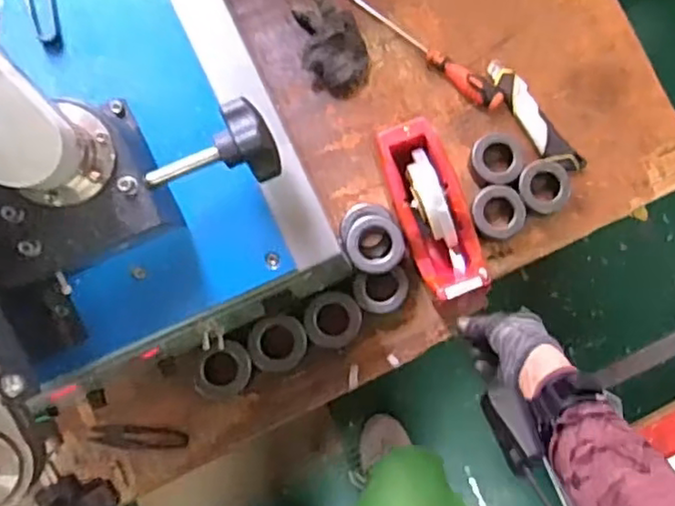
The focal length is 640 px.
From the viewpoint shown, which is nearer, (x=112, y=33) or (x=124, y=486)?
(x=112, y=33)

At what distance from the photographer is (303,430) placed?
52.75 inches

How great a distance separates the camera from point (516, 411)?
52.0cm

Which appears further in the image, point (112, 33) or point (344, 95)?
point (344, 95)

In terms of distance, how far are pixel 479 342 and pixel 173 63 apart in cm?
37.8

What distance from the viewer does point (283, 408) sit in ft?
2.431

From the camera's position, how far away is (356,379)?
72.8cm

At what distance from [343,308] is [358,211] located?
109 millimetres

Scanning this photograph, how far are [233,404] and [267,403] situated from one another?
3.5cm

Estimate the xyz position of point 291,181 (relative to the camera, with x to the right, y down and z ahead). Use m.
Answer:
(-0.033, -0.061, 0.552)

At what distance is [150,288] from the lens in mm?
568

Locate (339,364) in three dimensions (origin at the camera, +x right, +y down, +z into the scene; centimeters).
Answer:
(0.9, 12.3, 72.9)

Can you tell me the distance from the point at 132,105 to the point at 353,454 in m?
0.951

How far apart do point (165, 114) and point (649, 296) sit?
3.748ft

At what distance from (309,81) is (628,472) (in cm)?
54.7

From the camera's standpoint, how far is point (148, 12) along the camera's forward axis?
0.556 meters

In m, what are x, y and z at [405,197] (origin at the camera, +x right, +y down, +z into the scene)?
(0.075, -0.058, 0.660)

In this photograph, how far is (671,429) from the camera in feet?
2.161

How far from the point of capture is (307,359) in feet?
2.400

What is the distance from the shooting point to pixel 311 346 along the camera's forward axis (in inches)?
28.78
